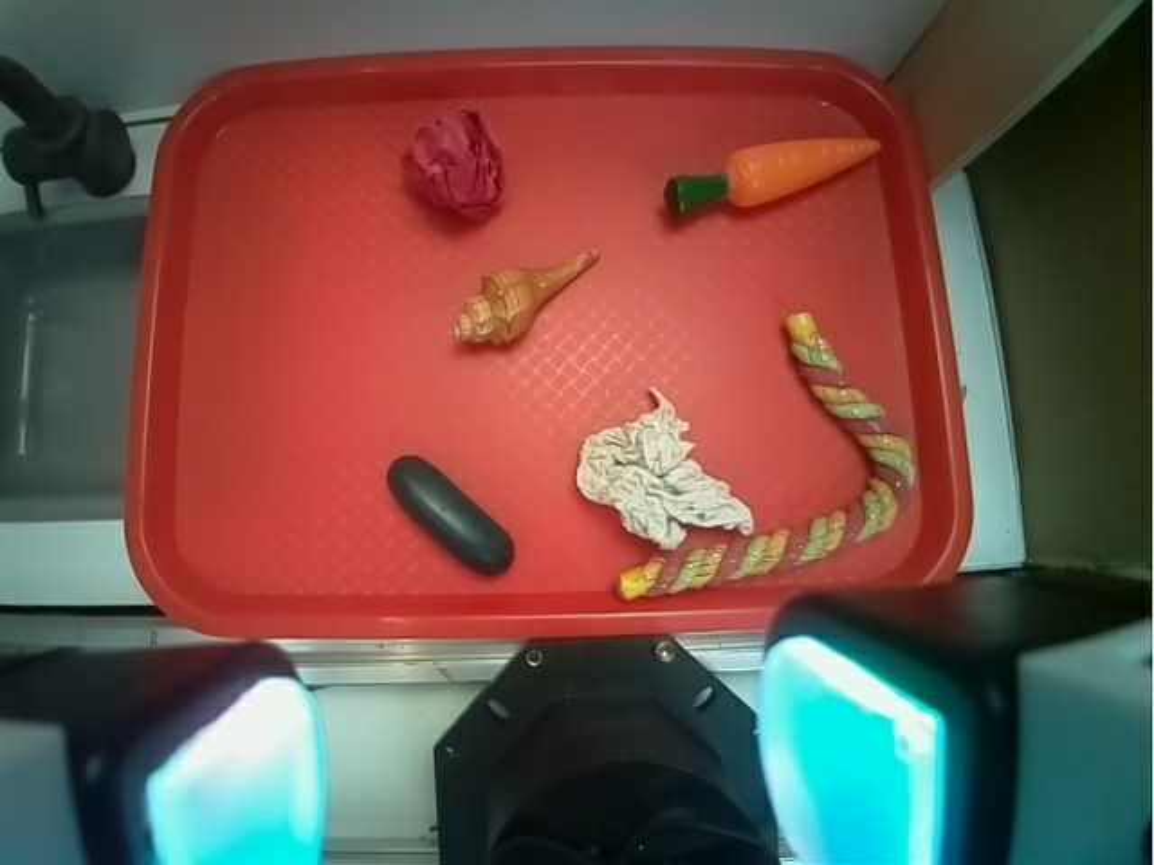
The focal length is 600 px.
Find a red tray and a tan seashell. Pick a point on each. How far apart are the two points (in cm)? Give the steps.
Red tray: pixel (181, 379), depth ≈ 29.1 cm
Tan seashell: pixel (520, 298), depth ≈ 27.7 cm
Difference across the image ≈ 17.5 cm
Depth difference = 29.1 − 27.7 = 1.4 cm
Total distance = √(difference across the image² + depth difference²) = √(17.5² + 1.4²) = 17.6 cm
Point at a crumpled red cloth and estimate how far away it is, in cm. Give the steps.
Location: (455, 161)
Edges: (452, 112), (452, 211)
Size in the image = 211 − 112 = 99 px
Physical size ≈ 4.5 cm
Distance = focal length × physical size ÷ size in the image = 600 × 4.5 ÷ 99 = 27.3 cm
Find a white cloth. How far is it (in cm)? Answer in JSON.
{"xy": [653, 478], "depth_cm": 26.4}
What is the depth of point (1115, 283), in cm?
23.7
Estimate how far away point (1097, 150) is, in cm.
23.5
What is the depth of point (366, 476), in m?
0.288
